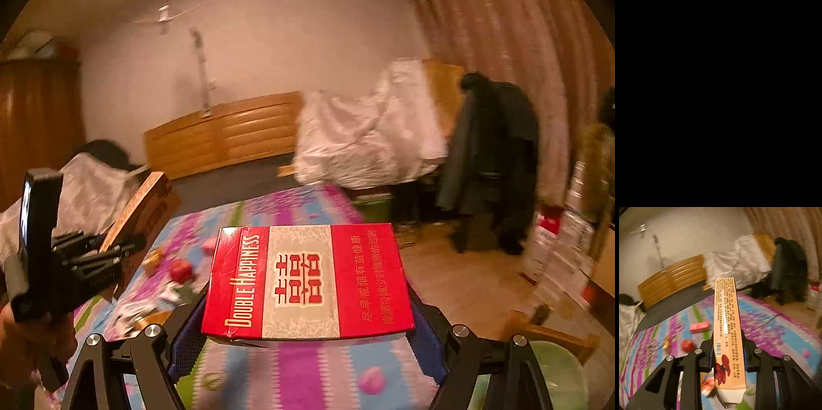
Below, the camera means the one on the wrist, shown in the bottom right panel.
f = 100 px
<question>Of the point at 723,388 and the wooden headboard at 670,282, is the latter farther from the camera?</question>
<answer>yes</answer>
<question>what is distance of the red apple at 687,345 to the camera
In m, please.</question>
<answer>around 0.432 metres</answer>
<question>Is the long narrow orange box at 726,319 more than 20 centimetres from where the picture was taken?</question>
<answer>no</answer>
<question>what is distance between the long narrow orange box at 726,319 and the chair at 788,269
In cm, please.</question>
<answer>around 126.2 centimetres</answer>
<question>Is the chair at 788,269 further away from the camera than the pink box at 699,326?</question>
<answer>yes</answer>
